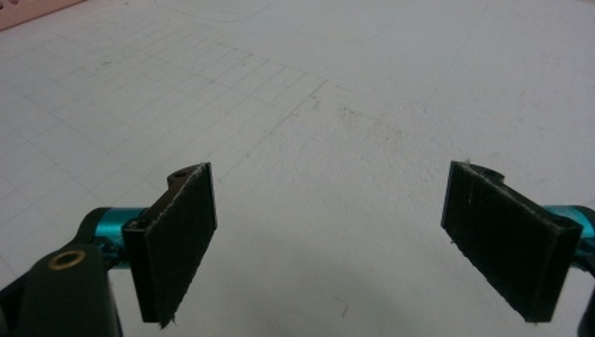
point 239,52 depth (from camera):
274 millimeters
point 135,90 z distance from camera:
242 millimeters
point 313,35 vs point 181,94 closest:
point 181,94
